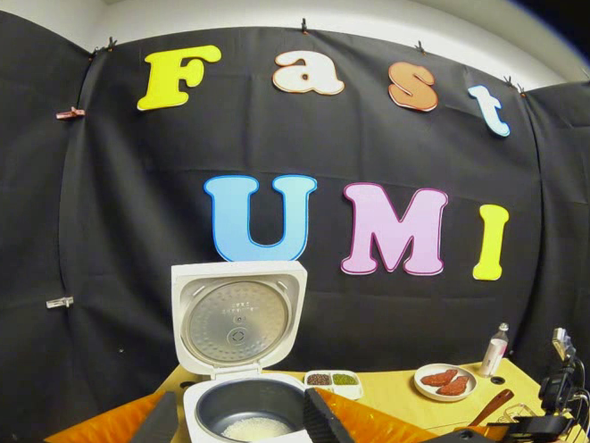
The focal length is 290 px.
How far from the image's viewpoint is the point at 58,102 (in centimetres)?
66.4

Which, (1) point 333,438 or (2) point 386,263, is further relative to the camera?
(2) point 386,263

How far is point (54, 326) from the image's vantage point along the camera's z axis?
1.983ft

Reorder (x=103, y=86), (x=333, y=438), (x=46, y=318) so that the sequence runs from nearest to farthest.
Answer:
1. (x=333, y=438)
2. (x=46, y=318)
3. (x=103, y=86)

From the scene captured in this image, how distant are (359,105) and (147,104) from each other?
0.71 meters

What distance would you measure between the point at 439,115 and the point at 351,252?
67.9 cm

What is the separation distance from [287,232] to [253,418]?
57.4cm

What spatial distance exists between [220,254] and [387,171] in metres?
0.60

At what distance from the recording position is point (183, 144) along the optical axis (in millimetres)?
828

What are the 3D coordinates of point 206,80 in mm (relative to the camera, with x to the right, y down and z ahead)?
(-266, -564, 846)

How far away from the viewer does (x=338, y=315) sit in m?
0.84

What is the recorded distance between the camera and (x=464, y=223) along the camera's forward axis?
0.88 m

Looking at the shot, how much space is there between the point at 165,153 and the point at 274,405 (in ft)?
2.79

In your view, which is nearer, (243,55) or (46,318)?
(46,318)

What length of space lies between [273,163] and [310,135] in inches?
6.32

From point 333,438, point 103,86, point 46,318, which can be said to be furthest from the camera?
point 103,86

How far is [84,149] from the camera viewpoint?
30.32 inches

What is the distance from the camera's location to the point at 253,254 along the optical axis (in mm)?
831

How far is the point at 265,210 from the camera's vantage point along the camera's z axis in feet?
2.77

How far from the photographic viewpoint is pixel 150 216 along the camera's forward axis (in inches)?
31.74

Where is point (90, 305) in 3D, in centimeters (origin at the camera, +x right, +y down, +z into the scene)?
(-67.2, 30.0, 73.0)

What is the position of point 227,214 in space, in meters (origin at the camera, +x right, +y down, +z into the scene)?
(-0.200, -0.025, 0.832)
